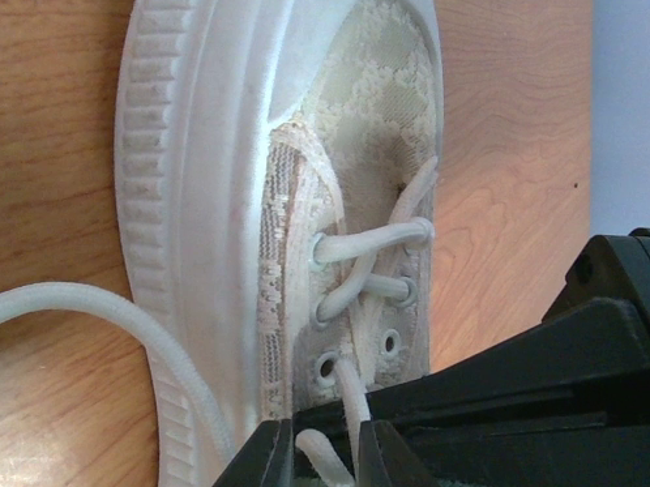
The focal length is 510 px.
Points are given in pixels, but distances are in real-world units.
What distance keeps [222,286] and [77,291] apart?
0.111 feet

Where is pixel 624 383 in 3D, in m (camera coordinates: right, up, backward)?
(0.061, -0.029, -0.102)

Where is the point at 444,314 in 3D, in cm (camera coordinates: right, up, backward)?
(6.7, -3.9, -28.3)

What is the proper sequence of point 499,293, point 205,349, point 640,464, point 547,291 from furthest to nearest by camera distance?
point 547,291 > point 499,293 > point 205,349 > point 640,464

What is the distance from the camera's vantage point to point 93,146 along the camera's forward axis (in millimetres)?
119

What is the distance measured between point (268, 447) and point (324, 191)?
0.177 ft

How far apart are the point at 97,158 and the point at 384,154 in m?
0.078

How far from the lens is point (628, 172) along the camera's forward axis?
0.610m

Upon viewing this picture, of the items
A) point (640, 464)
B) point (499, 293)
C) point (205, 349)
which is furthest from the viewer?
point (499, 293)

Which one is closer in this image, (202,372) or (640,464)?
(640,464)

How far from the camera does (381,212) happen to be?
155mm

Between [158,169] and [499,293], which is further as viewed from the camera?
[499,293]

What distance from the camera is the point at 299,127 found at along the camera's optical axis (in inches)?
4.17

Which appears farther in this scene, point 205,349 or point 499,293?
point 499,293

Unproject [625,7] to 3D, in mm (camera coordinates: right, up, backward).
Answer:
(329, 258, -565)

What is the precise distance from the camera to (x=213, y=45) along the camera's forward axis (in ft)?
0.342

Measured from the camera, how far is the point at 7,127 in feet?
0.343

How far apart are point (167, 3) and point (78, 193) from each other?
4.6 cm

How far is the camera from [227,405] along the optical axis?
0.108 meters

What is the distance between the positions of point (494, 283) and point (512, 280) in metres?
0.040

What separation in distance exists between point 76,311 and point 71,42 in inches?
2.38

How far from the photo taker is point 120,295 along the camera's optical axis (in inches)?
4.96

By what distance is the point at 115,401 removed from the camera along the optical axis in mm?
126
